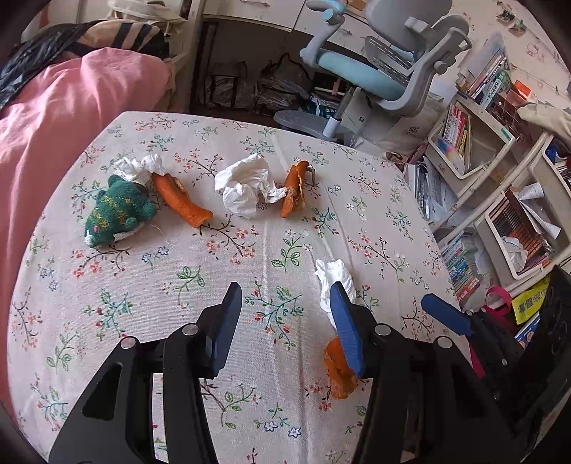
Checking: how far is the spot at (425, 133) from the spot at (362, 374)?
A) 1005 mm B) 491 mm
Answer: A) 1005 mm
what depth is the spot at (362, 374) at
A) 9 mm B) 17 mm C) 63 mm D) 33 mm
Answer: C) 63 mm
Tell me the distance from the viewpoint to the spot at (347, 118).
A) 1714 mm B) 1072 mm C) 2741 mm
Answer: B) 1072 mm
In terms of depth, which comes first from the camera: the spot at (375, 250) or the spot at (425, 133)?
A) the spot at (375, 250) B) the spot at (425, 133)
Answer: A) the spot at (375, 250)
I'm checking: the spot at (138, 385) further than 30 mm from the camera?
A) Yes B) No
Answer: A) Yes
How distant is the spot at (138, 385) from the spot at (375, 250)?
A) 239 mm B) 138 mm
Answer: A) 239 mm
